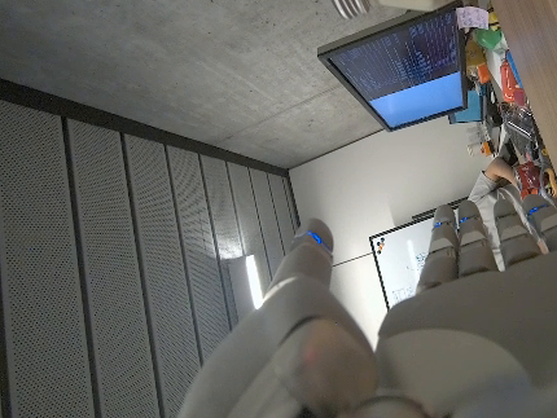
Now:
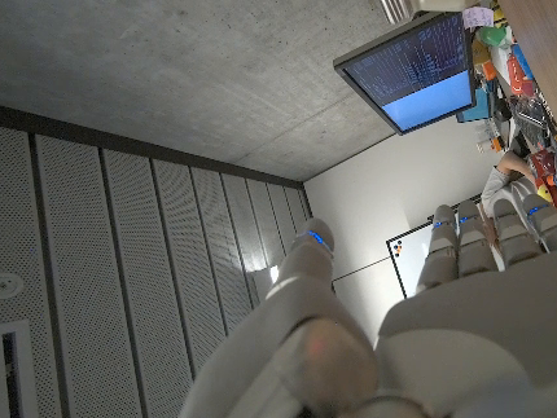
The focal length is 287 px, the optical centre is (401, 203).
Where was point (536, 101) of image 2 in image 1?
[527, 111]
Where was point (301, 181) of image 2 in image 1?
[286, 169]
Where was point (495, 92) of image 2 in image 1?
[488, 96]
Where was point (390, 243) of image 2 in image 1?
[373, 240]
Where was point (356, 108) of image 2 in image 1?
[347, 98]
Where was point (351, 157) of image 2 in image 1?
[339, 148]
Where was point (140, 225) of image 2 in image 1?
[105, 204]
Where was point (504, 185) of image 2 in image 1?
[490, 191]
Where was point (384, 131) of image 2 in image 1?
[374, 124]
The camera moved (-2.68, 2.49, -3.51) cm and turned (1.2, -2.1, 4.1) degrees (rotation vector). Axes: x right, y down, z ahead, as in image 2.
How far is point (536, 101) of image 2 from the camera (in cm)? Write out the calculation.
In image 1: (527, 111)
Lens distortion: small, but non-square pixels can throw off triangulation
Depth by eye ≈ 77.5 cm
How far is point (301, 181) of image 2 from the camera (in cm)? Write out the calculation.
In image 1: (286, 169)
Lens distortion: small
Without the rotation = (286, 169) rotated by (-1.2, 2.1, -4.1) degrees = (296, 183)
Disparity in x = 296 - 301 = -5 px, too small to triangulate
Depth by eye ≈ 266.8 cm
